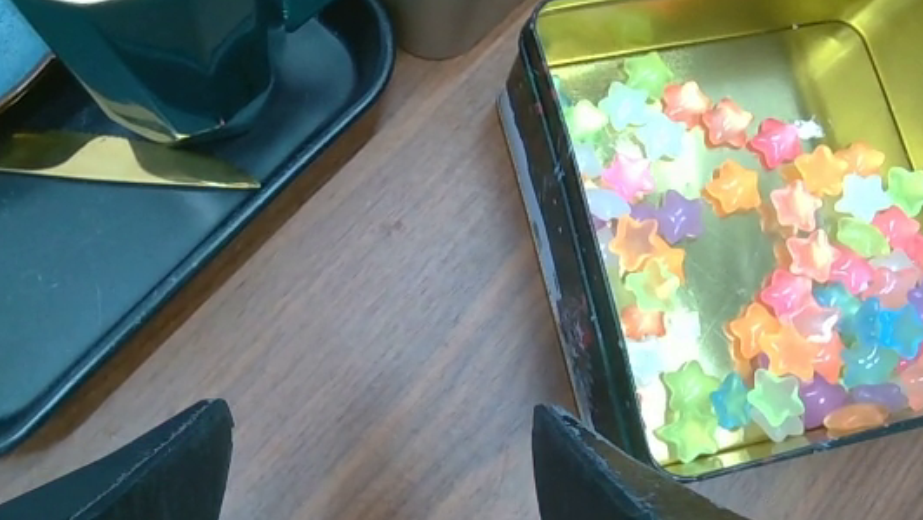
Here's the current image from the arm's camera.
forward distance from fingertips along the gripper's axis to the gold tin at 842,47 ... 19.8 cm
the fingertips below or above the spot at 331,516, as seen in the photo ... Above
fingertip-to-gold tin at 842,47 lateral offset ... Right by 19.6 cm
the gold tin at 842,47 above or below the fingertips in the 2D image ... Above
